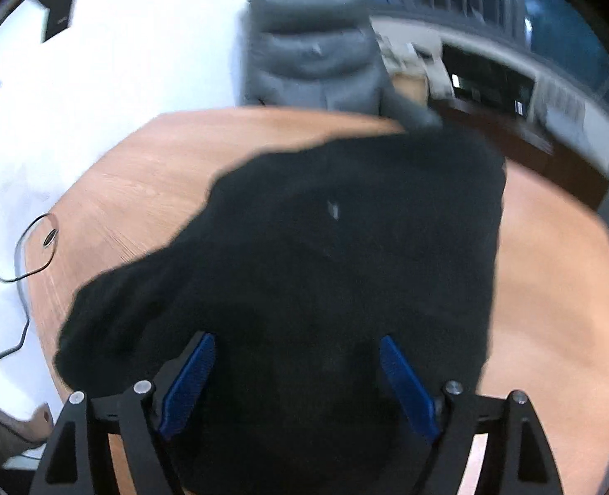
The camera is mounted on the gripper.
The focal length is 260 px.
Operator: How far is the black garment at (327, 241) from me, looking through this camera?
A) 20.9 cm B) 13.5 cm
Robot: A
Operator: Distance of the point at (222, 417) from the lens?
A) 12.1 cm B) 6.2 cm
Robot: A
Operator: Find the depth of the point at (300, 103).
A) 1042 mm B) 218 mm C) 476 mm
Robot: A
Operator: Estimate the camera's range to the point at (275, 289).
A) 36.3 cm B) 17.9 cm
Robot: B
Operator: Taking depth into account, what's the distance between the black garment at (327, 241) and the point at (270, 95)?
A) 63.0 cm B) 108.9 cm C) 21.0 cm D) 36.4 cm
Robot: B
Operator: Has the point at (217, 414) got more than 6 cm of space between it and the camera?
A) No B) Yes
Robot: B
